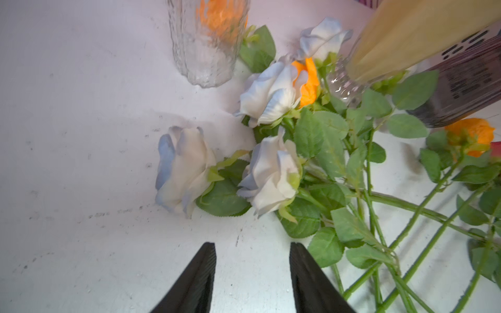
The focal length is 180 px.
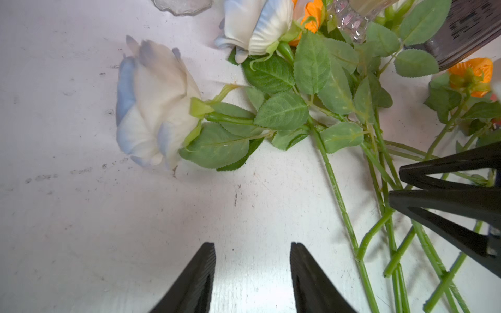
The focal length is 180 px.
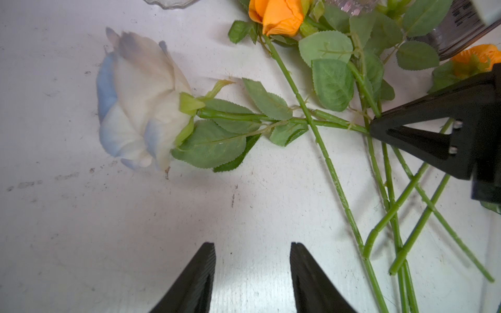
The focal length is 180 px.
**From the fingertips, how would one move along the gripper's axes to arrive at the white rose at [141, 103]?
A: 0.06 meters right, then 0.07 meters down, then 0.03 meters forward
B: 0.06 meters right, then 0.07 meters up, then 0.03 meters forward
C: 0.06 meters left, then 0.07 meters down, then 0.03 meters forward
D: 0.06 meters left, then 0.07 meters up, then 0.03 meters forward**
D

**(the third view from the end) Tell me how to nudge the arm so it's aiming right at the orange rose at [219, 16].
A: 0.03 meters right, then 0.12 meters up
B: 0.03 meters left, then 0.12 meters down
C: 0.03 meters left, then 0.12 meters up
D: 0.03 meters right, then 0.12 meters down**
C

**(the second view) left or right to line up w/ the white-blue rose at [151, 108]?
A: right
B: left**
B

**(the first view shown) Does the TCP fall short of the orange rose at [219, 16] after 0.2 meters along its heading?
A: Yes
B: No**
B

